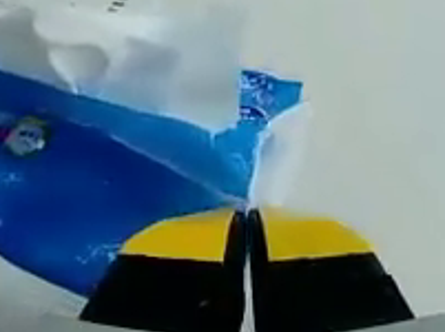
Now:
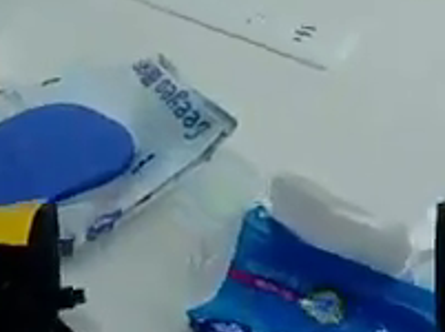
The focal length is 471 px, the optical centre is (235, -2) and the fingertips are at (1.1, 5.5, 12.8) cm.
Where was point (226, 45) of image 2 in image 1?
[54, 27]
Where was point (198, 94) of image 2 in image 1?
[32, 78]
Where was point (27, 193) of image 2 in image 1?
out of view
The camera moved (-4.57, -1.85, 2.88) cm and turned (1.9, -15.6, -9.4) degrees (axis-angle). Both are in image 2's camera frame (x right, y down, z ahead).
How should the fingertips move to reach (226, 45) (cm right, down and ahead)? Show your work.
In image 1: (54, 27)
Lens distortion: too large to triangulate
Estimated depth ~ 39.0 cm
Right of the camera = (x - centre x) * depth / focal length = (226 - 235) * 39.0 / 471 = -0.7 cm
Down from the camera = (y - centre y) * depth / focal length = (45 - (-2)) * 39.0 / 471 = 3.9 cm
Offset = (right, down, depth) - fingertips = (-0.7, 3.9, 39.0) - (1.1, 5.5, 12.8) = (-1.8, -1.6, 26.2) cm
Between the fingers? no
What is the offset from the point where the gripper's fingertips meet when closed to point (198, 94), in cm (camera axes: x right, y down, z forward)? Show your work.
In image 1: (32, 78)
Lens distortion: too large to triangulate
Estimated depth ~ 29.6 cm
Right of the camera = (x - centre x) * depth / focal length = (198 - 235) * 29.6 / 471 = -2.3 cm
Down from the camera = (y - centre y) * depth / focal length = (94 - (-2)) * 29.6 / 471 = 6.0 cm
Offset = (right, down, depth) - fingertips = (-2.3, 6.0, 29.6) - (1.1, 5.5, 12.8) = (-3.4, 0.5, 16.8) cm
Between the fingers? no
